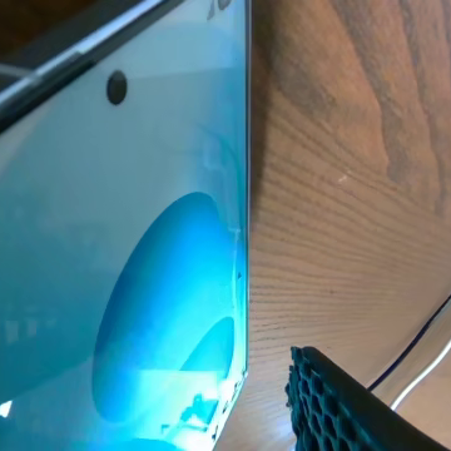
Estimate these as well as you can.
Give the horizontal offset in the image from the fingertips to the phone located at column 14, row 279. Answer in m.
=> Best guess: 0.022 m to the left.
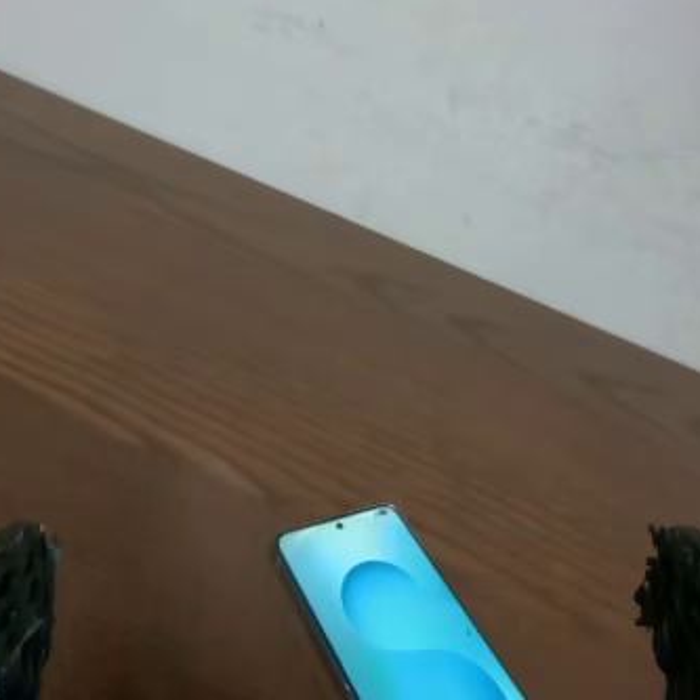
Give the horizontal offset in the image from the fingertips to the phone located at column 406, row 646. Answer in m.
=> Best guess: 0.024 m to the right.
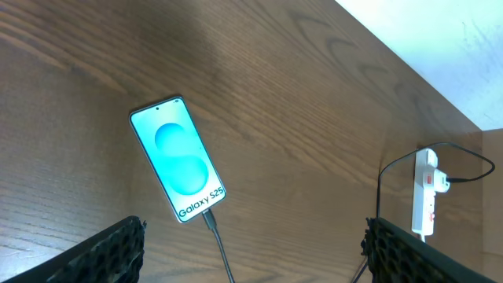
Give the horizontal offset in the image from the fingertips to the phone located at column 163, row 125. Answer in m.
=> Best guess: 0.109 m to the left.
